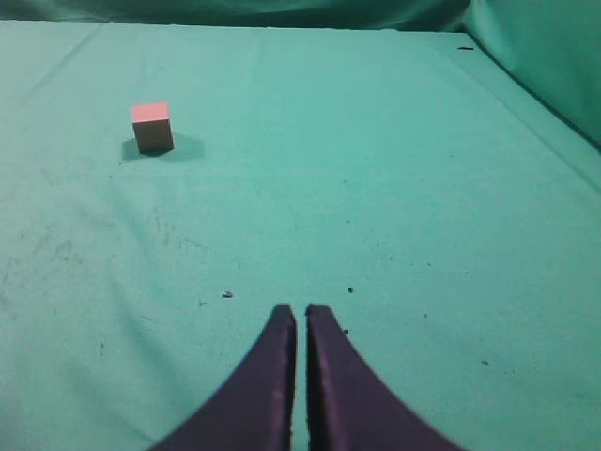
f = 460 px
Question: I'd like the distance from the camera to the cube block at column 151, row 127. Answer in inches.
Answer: 15.8

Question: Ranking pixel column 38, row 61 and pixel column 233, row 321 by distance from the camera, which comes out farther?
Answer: pixel column 38, row 61

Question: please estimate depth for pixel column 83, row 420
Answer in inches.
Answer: 9.0

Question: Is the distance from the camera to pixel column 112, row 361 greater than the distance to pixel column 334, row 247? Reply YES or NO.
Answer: NO

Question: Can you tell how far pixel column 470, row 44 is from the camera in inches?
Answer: 27.3

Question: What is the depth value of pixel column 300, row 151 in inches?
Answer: 16.9

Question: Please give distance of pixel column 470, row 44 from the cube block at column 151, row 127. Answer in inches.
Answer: 20.1

